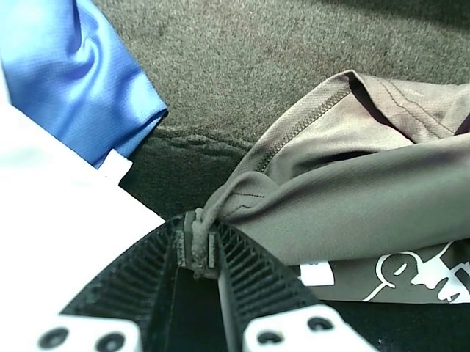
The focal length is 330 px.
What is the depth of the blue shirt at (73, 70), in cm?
17.7
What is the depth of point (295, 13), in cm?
20.7
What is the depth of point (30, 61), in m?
0.171
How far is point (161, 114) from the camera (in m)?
0.208
